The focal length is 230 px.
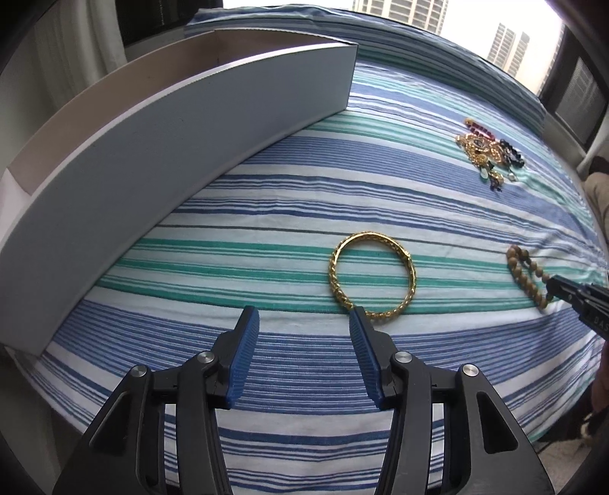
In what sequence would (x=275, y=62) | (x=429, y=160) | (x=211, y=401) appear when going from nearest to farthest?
(x=211, y=401) → (x=275, y=62) → (x=429, y=160)

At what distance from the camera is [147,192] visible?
0.470ft

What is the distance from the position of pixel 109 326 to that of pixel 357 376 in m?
0.180

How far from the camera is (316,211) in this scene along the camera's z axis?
0.598 ft

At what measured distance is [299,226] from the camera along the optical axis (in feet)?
0.574

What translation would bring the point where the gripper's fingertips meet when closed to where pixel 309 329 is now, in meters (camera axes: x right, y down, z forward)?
(0.004, 0.013, 0.009)

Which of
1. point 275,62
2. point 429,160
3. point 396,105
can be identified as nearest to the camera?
point 275,62

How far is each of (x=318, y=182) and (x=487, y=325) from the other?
19.2cm

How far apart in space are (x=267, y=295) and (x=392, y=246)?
0.324ft

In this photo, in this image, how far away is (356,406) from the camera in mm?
116

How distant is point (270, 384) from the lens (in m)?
0.121

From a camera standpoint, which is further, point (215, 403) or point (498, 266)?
point (498, 266)

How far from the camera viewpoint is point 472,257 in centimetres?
17.1

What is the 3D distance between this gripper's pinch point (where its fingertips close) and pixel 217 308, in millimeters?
56

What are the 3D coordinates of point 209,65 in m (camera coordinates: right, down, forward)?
(-0.180, -0.358, 0.318)

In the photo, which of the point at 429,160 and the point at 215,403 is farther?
the point at 429,160

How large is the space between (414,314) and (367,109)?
0.272 m

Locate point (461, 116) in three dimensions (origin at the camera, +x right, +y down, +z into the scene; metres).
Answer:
(0.306, -0.260, 0.319)

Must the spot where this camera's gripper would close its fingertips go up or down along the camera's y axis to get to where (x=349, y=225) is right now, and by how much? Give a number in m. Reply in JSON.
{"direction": "up", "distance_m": 0.055}

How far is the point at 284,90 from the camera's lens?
17.5 cm

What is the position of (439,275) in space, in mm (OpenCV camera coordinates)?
(107, 19, 161)

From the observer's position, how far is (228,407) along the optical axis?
0.209ft

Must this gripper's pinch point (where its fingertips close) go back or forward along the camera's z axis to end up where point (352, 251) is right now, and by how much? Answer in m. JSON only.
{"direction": "forward", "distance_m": 0.037}

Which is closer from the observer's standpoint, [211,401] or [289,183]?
[211,401]

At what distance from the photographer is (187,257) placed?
157 millimetres

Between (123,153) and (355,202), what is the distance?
17.9 centimetres

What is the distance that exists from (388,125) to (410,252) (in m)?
0.188
